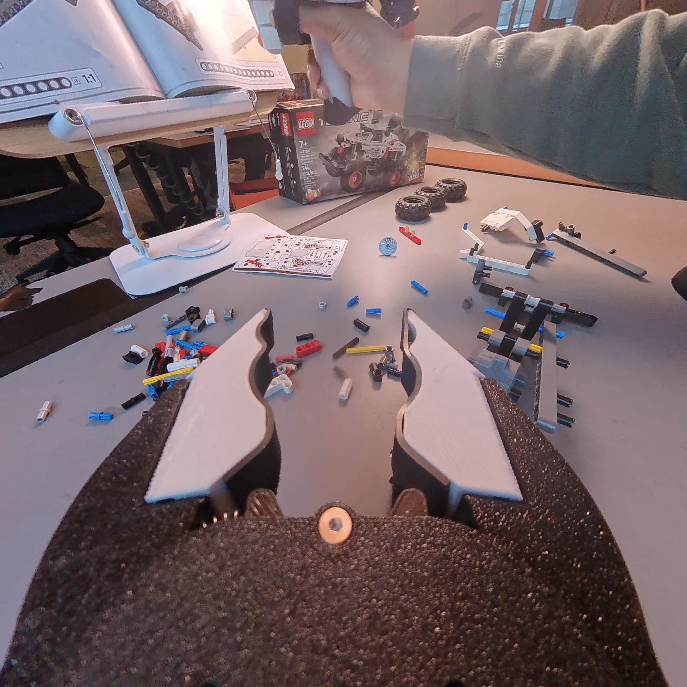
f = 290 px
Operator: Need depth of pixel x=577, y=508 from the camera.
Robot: Pixel x=577, y=508 sits about 5.9 cm away.
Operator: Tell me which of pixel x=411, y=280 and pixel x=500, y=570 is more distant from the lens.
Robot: Pixel x=411, y=280 is deeper.
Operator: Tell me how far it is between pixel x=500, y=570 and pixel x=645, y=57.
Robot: They're about 38.8 cm apart.
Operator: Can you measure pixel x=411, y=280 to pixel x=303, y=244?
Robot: I get 16.8 cm.
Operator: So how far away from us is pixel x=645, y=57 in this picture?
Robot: Looks like 23.0 cm.
